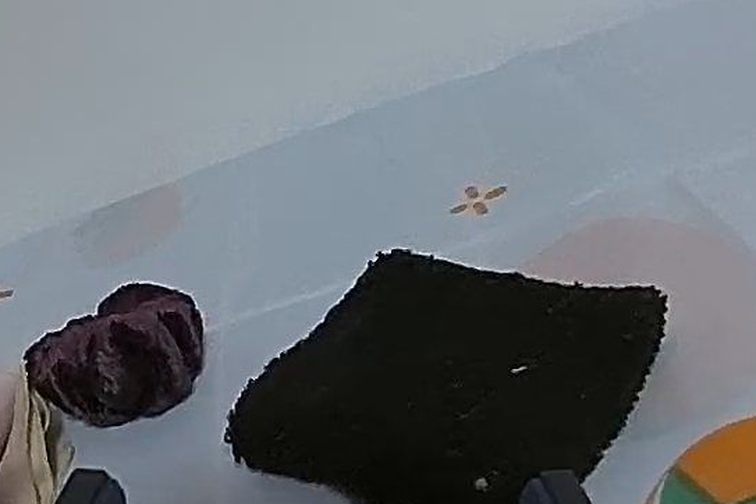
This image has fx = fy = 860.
Hit the scrunchie from its left side, as seen in the image: would it move toward the picture's middle?
=> yes
To centre the scrunchie in a zoomed-in view, which direction should the image itself be dragged, left or right?
=> right
